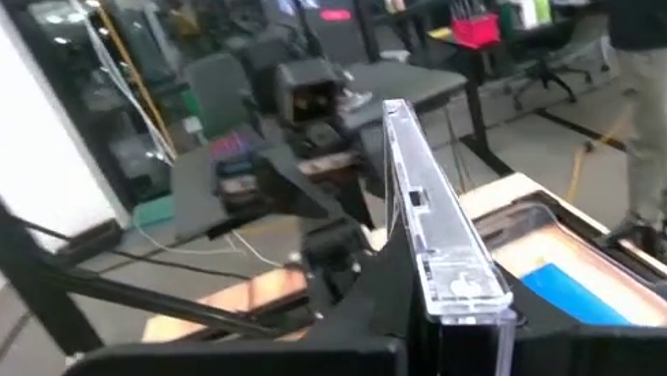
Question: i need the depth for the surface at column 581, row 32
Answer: 324.5 centimeters

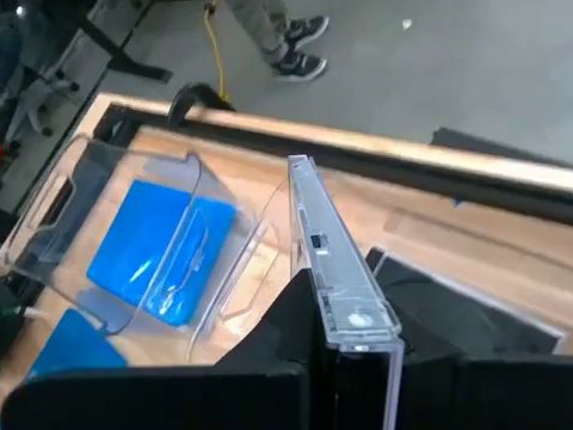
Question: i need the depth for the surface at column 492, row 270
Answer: 28.4 centimeters

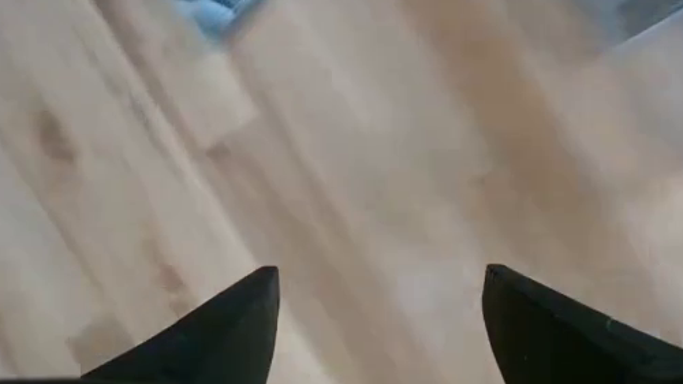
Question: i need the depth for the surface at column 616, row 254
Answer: 20.4 centimeters

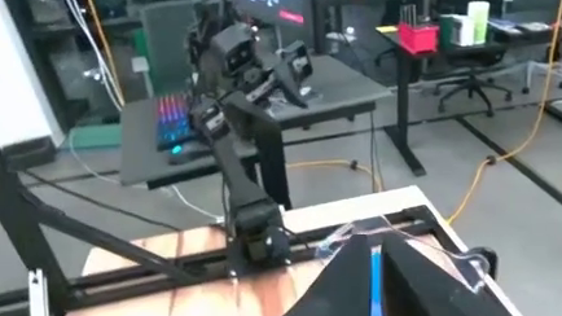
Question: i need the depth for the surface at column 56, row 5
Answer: 350.4 centimeters

